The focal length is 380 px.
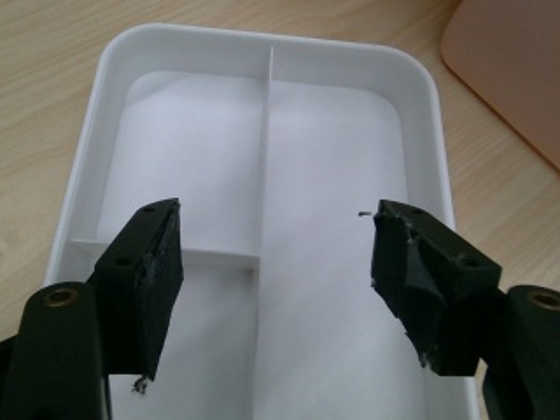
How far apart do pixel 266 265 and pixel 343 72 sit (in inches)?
4.41

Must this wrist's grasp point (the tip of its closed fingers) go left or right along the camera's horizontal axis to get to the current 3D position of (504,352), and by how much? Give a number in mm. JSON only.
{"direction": "right", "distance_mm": 39}

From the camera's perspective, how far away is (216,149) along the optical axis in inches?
7.54

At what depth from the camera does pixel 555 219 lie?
0.20 metres

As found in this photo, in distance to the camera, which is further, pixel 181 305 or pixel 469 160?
pixel 469 160

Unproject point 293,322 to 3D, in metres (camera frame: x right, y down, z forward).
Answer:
(0.005, 0.050, 0.168)

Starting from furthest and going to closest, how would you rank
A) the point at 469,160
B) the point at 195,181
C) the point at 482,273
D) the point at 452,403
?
the point at 469,160, the point at 195,181, the point at 452,403, the point at 482,273

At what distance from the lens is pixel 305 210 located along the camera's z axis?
7.38 inches

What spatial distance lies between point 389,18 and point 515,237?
0.477 feet

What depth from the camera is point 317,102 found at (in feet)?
0.69

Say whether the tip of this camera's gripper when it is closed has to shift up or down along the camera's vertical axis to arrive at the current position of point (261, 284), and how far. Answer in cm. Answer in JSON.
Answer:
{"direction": "down", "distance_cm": 2.6}

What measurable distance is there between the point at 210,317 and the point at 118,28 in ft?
0.55

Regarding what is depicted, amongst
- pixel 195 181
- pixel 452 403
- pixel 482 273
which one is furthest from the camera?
pixel 195 181

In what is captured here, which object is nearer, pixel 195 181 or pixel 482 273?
pixel 482 273

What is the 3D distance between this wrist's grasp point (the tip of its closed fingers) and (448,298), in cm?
5.1

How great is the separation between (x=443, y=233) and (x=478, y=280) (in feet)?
0.05

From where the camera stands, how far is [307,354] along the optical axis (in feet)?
0.54

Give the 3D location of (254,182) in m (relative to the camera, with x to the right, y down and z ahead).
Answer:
(-0.013, -0.013, 0.189)

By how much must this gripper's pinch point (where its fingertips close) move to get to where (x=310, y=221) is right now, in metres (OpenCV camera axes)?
(0.015, -0.002, 0.072)

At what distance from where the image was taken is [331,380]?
0.534 feet

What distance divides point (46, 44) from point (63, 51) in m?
0.01

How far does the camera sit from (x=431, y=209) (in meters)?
0.18

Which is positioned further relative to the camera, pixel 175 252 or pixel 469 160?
pixel 469 160

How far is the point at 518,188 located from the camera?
208mm

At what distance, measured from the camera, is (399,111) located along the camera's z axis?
0.21 metres

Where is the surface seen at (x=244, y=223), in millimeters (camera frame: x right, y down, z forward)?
(-18, 6, 181)

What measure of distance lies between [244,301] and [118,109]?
4.55 inches
